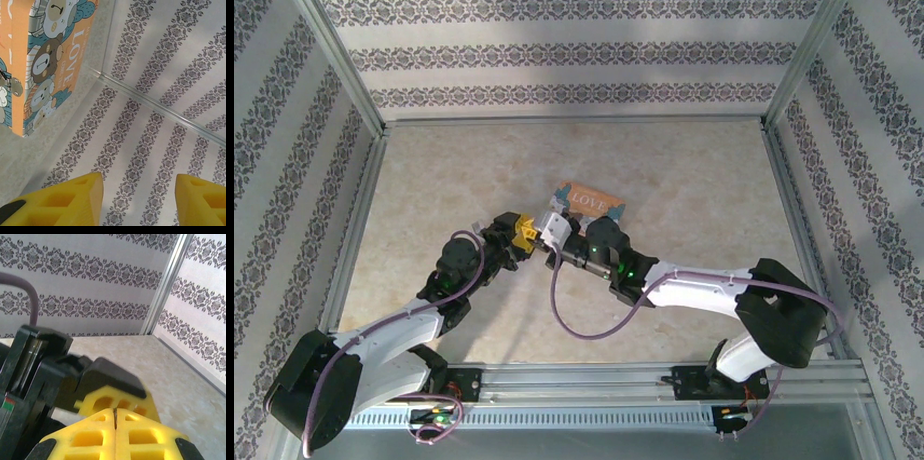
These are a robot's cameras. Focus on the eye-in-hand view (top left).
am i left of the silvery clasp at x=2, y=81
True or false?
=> False.
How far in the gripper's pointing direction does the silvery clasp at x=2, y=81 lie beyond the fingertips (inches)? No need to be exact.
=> Roughly 4 in.
